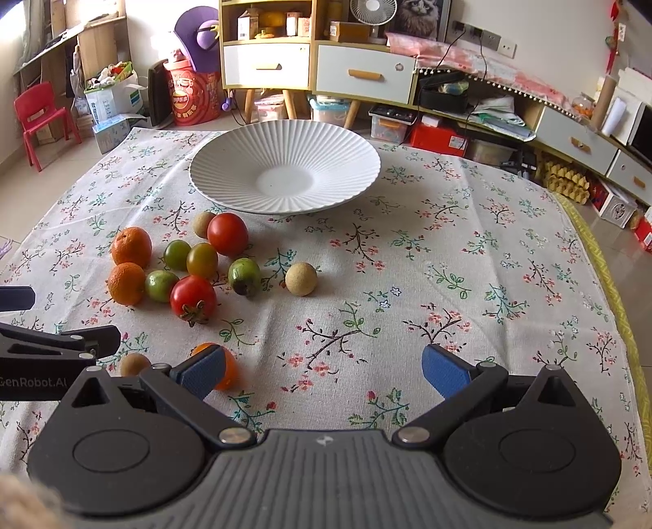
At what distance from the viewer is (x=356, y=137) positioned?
0.34m

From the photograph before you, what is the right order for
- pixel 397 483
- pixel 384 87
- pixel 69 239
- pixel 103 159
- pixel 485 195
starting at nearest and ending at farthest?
pixel 397 483
pixel 69 239
pixel 485 195
pixel 103 159
pixel 384 87

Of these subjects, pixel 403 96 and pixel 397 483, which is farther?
pixel 403 96

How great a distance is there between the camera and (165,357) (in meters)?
0.20

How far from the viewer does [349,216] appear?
30.3 centimetres

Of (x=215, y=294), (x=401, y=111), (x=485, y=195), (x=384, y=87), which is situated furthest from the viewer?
(x=401, y=111)

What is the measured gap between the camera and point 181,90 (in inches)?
42.08

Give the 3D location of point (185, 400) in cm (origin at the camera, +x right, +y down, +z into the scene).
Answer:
(-3.4, 3.0, 6.4)

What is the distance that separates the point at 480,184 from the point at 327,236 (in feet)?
0.82

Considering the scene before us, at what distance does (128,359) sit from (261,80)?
1.18 metres

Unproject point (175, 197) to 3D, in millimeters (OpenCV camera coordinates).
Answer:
(-172, -92, 314)

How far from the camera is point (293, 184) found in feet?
1.08

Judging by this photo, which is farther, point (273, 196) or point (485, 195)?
point (485, 195)

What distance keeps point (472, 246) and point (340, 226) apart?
5.40 inches

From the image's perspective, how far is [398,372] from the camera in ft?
0.65

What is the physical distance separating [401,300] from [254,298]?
0.390 feet

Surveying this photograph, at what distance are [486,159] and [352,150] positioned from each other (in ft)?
3.45

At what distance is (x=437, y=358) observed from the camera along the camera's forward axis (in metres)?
0.12

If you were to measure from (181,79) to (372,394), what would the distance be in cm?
143.0

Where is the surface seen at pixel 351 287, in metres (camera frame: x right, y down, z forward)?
(0.023, 0.009, 0.245)

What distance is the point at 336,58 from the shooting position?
2.907ft

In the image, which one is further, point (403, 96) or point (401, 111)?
point (401, 111)

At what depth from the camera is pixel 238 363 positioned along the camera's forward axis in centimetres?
20.1
